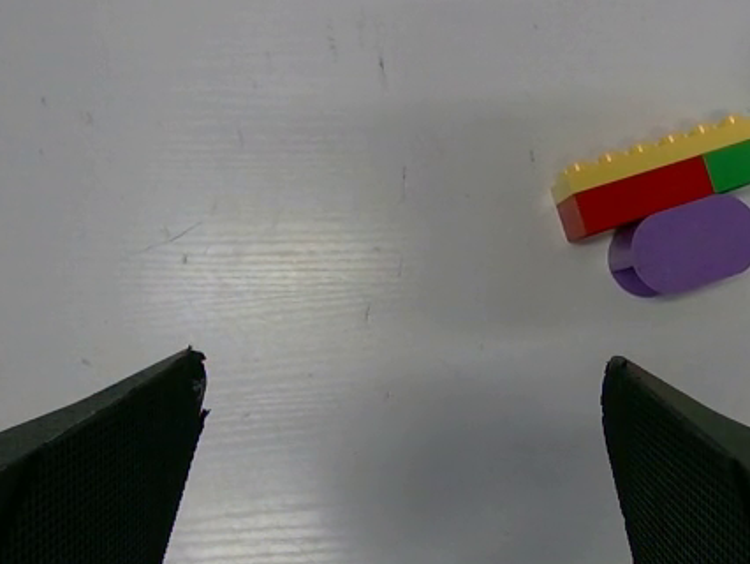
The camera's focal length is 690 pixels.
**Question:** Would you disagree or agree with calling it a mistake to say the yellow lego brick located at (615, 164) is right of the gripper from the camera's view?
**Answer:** disagree

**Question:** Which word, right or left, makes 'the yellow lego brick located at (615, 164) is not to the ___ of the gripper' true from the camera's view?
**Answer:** left

